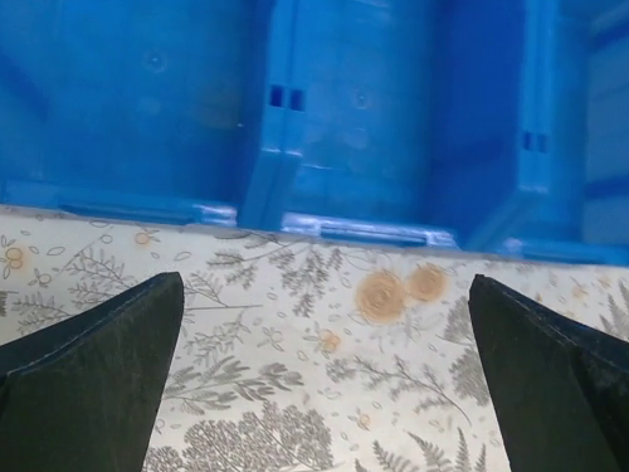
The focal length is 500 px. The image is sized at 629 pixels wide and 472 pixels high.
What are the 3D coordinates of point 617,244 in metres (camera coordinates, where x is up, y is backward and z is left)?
(-0.007, -0.388, -0.244)

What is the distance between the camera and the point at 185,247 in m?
0.346

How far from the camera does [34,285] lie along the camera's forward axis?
1.057 feet

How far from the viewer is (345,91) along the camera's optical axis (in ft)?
1.235

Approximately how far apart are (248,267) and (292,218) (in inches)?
2.52

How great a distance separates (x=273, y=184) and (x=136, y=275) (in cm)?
13.2

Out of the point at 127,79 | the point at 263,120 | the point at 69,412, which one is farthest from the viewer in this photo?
the point at 127,79

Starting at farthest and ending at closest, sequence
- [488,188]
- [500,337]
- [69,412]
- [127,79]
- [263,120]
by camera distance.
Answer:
[127,79], [488,188], [263,120], [500,337], [69,412]

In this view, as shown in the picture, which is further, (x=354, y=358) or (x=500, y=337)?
(x=354, y=358)

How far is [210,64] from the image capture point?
353mm

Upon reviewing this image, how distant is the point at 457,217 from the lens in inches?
13.77

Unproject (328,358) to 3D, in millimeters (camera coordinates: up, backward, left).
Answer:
(-90, -368, -11)

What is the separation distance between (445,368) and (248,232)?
19.0 centimetres

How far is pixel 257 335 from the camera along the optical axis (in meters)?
0.356

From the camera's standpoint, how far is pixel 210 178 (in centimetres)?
34.8

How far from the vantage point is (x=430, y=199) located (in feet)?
1.272

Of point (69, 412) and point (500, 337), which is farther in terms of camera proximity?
point (500, 337)

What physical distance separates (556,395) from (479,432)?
0.341 m

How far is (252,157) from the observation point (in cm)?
26.9

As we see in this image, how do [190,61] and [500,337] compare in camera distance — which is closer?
[500,337]

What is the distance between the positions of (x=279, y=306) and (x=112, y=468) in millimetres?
255

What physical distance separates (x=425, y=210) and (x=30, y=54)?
11.25 inches

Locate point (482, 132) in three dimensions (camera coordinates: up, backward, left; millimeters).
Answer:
(69, -327, -113)
